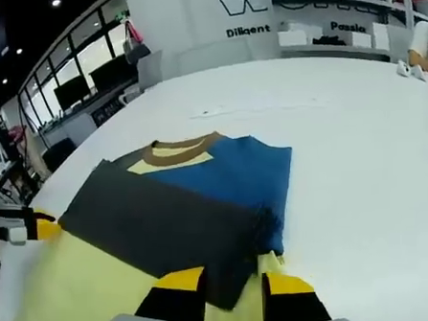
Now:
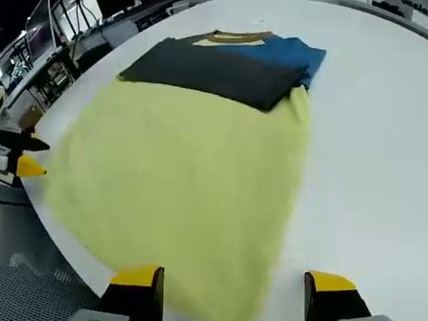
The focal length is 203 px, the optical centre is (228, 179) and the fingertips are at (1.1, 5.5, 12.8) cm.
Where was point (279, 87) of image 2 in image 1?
[237, 262]
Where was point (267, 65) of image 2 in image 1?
[215, 207]
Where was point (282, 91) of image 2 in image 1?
[246, 268]
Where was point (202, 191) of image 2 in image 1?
out of view
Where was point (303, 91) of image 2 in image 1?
[274, 260]
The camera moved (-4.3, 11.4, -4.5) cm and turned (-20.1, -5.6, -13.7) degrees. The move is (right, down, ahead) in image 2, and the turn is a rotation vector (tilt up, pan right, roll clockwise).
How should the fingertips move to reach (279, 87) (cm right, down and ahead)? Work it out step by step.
In image 1: (237, 262)
Lens distortion: too large to triangulate
Depth by eye ≈ 20.5 cm
Right of the camera ≈ 5.6 cm
Down from the camera ≈ -10.3 cm
Offset = (right, down, depth) − fingertips = (5.6, -10.3, 20.5) − (1.1, 5.5, 12.8) = (4.5, -15.8, 7.7) cm
Between the fingers? no
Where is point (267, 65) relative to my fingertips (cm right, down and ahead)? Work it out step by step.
In image 1: (215, 207)
Lens distortion: too large to triangulate
Depth by eye ≈ 24.0 cm
Right of the camera ≈ 5.3 cm
Down from the camera ≈ -15.5 cm
Offset = (right, down, depth) − fingertips = (5.3, -15.5, 24.0) − (1.1, 5.5, 12.8) = (4.2, -21.0, 11.2) cm
Between the fingers? no
